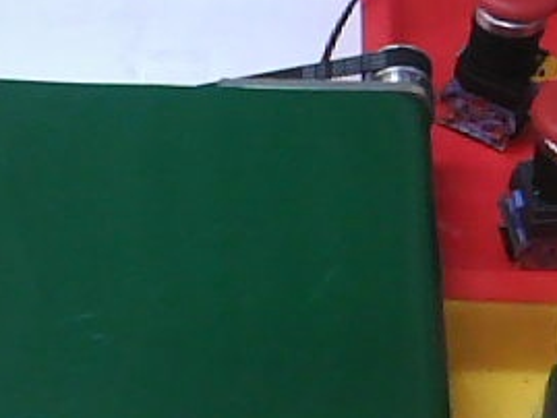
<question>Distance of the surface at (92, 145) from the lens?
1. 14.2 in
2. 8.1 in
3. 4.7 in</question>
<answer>1. 14.2 in</answer>
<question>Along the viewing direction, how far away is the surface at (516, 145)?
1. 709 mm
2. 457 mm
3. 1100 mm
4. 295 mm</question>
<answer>2. 457 mm</answer>
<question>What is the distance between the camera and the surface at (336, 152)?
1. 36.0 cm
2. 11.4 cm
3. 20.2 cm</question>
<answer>1. 36.0 cm</answer>
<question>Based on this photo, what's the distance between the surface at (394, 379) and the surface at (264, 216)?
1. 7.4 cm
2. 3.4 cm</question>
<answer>1. 7.4 cm</answer>
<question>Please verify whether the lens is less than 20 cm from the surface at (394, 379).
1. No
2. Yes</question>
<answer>1. No</answer>
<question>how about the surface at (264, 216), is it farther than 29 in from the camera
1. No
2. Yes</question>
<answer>1. No</answer>
